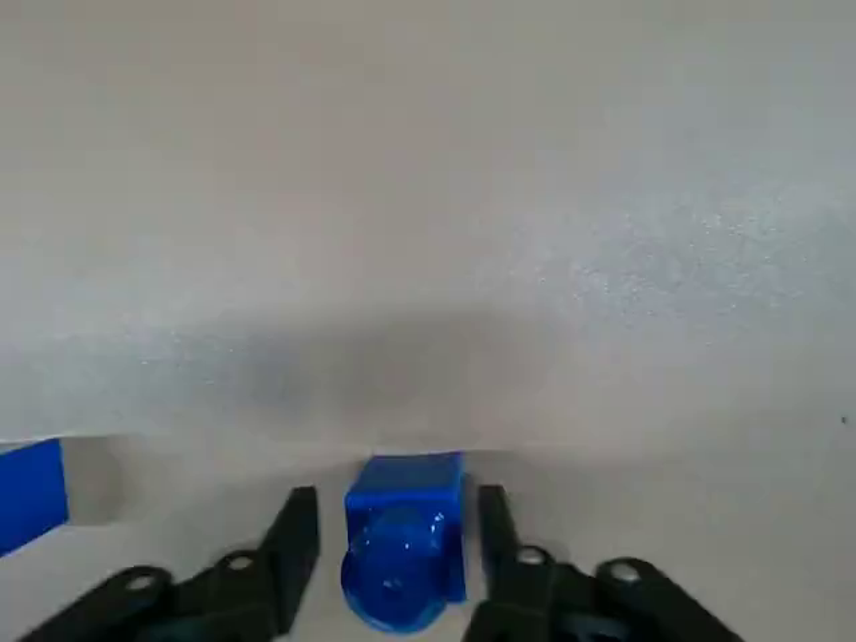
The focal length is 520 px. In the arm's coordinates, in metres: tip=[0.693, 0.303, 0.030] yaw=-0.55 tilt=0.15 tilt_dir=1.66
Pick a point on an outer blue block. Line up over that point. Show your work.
Outer blue block: at (34, 502)
Where the gripper would land: (401, 504)
Error right in the picture ≈ -0.127 m
Error up in the picture ≈ -0.004 m
Picture right, in the arm's axes = (cos(yaw), sin(yaw)) = (cos(-0.55), sin(-0.55)) = (0.853, -0.523)
Picture up, in the arm's axes = (-sin(yaw), cos(yaw)) = (0.523, 0.853)
Move = error right · picture right + error up · picture up = -0.127 · (0.853, -0.523) + (-0.004) · (0.523, 0.853) = (-0.110, 0.063) m
New position = tip + move = (0.693, 0.303) + (-0.110, 0.063) = (0.583, 0.366) m
Length of the move = √((-0.110)² + 0.063²) = 0.127 m
Lined up before the move (within 0.02 m)? 0.127 ≥ 0.02, so no
